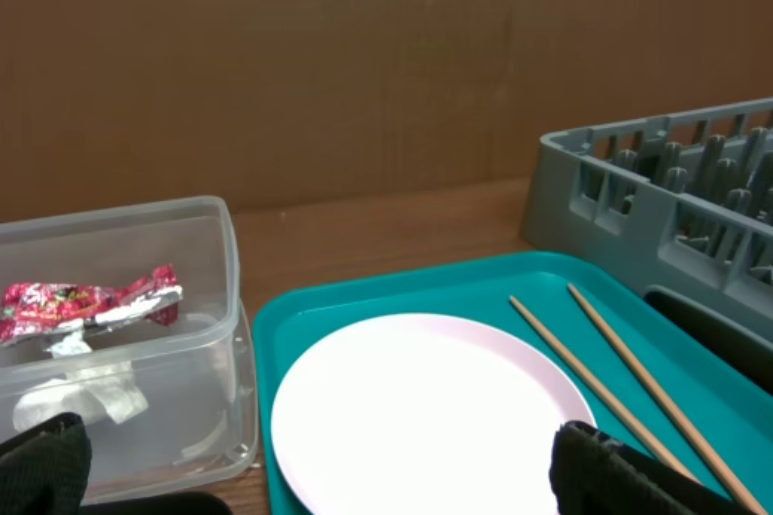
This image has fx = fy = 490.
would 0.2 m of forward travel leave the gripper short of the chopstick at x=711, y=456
No.
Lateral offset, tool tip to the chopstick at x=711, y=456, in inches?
Right by 8.5 in.
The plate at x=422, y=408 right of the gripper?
Yes.
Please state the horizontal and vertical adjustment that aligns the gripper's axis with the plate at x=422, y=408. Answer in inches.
Right by 2.5 in and down by 5.7 in.
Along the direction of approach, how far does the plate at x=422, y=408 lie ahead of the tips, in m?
0.168 m.
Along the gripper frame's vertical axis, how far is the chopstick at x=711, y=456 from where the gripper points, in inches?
Down by 5.4 in.
